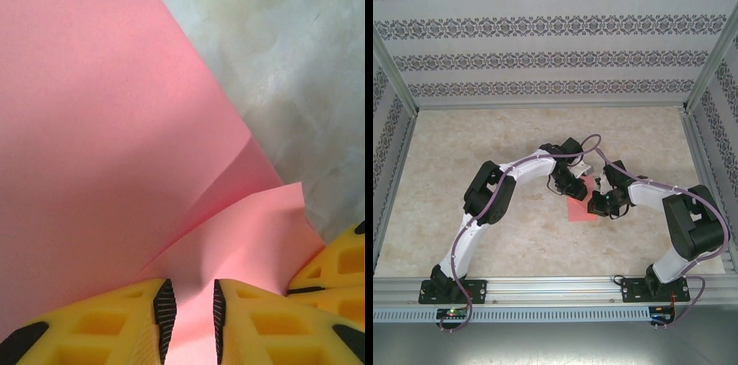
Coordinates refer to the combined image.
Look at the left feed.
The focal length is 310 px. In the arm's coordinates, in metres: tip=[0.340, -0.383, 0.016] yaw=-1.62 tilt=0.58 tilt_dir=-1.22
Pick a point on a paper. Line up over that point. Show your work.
Paper: pixel (61, 147)
Where the gripper would land: (185, 288)
Offset right in the picture ≈ -0.032 m
Offset up in the picture ≈ 0.047 m
Picture right, in the arm's axes = (cos(yaw), sin(yaw)) = (cos(-1.62), sin(-1.62)) = (-0.049, -0.999)
Picture up, in the arm's axes = (-sin(yaw), cos(yaw)) = (0.999, -0.049)
Move = offset right × picture right + offset up × picture up = -0.032 × (-0.049, -0.999) + 0.047 × (0.999, -0.049) = (0.049, 0.030) m
Target = tip + move = (0.340, -0.383) + (0.049, 0.030) = (0.389, -0.353) m
Length of the move = √(0.049² + 0.030²) = 0.057 m
Lined up before the move (within 0.02 m)? 0.057 ≥ 0.02, so no
